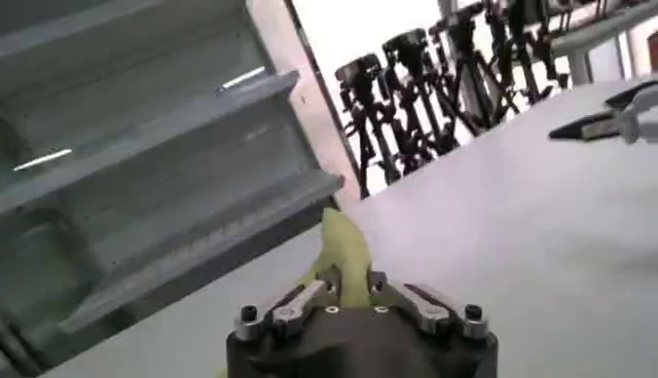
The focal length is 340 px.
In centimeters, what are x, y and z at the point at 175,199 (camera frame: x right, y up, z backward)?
(-59.1, -2.5, -129.3)

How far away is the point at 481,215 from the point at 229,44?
4.076 feet

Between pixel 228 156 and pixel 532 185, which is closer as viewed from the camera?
pixel 532 185

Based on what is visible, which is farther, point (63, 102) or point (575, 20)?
point (575, 20)

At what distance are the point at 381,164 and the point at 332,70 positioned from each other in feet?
1.76

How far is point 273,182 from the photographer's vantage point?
55.38 inches

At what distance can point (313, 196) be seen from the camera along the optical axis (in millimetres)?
1083

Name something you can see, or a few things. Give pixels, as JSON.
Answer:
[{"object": "green fabric", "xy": [344, 262]}]

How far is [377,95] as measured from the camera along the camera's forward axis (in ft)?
4.34

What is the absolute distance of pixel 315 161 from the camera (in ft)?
4.72

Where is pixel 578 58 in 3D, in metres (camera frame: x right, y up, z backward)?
(1.043, 0.568, -1.412)

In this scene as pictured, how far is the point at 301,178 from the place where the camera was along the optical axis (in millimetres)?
1323

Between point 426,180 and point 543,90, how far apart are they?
118.0cm

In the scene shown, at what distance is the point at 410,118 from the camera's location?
4.330 ft

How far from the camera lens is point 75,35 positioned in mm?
922

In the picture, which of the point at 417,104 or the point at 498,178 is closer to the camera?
the point at 498,178

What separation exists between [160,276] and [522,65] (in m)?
1.64

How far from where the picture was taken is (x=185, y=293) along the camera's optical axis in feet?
4.28
